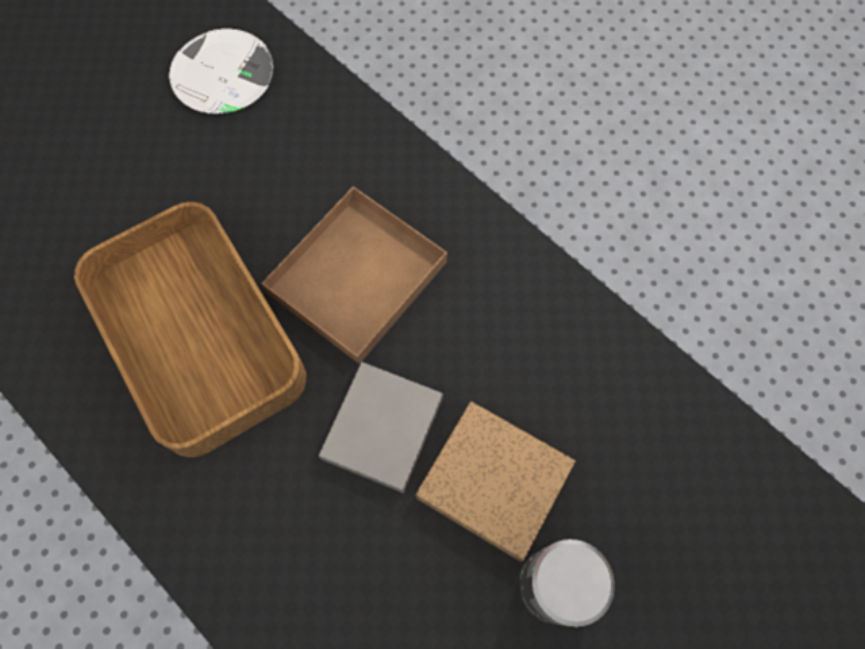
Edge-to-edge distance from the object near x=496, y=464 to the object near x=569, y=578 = 0.005 m
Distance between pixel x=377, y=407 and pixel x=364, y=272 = 0.174 m
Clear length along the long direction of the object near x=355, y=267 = 0.161 m
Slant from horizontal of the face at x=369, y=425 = 0°
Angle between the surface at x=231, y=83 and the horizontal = 0°
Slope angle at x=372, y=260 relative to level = 0°
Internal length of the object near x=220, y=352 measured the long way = 0.257 m
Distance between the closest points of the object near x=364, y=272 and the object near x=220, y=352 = 0.006 m
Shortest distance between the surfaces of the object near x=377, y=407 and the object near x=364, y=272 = 0.006 m
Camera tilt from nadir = 21°
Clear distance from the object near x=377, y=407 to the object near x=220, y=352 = 0.052 m
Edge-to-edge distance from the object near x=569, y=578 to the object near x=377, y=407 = 0.147 m
